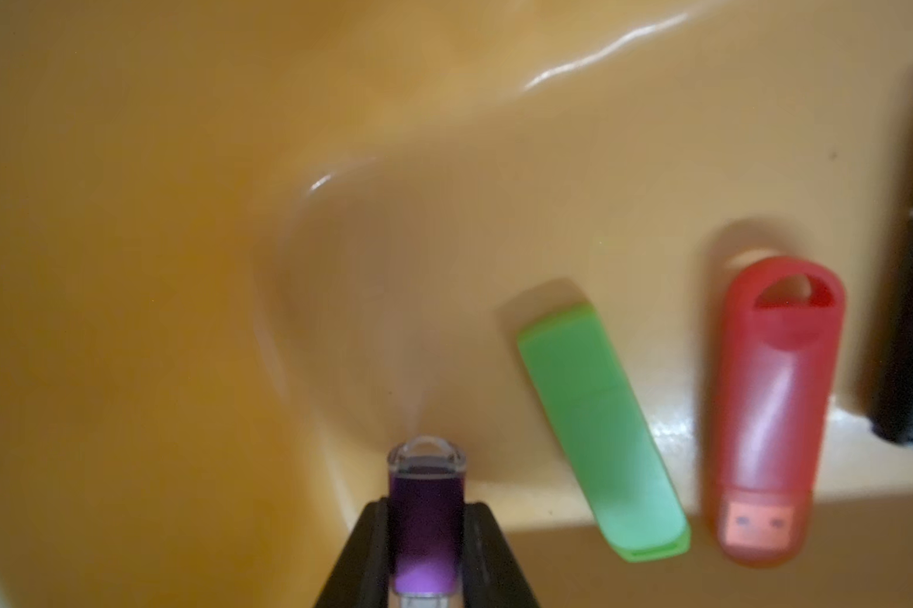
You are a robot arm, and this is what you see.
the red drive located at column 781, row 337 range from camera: 0.07 metres.
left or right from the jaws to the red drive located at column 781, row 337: Right.
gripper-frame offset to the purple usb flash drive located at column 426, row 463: Left: 0.00 metres, then up: 0.02 metres, then forward: 0.00 metres.
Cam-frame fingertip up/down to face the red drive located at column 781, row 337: Up.
